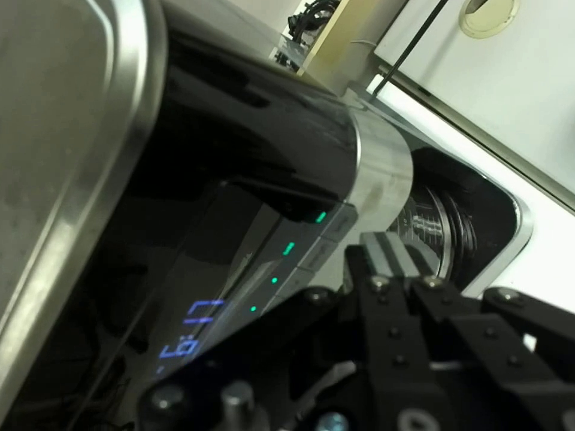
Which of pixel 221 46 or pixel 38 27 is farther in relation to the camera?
pixel 38 27

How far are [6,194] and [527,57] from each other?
57.3 cm

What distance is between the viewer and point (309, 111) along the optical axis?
0.468 feet

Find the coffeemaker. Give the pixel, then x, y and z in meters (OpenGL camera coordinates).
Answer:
(251, 114), at (-0.010, 0.028, -0.122)

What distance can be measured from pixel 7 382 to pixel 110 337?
1.16 inches

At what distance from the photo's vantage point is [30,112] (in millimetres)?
135

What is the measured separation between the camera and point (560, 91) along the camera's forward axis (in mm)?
498

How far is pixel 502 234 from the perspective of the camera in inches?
12.98

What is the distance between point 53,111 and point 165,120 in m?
0.041

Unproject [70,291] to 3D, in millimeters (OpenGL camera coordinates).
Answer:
(-58, -20, -119)

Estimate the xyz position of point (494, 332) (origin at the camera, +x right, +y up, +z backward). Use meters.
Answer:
(0.047, -0.026, -0.098)

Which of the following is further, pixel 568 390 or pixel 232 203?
pixel 232 203

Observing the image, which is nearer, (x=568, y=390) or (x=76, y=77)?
(x=568, y=390)

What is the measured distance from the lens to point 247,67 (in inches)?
4.91

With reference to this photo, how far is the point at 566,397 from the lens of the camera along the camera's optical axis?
0.075 metres

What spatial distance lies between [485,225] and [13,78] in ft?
1.032

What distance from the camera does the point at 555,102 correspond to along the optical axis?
1.639 feet

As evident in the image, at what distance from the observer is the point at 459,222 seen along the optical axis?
34.5cm
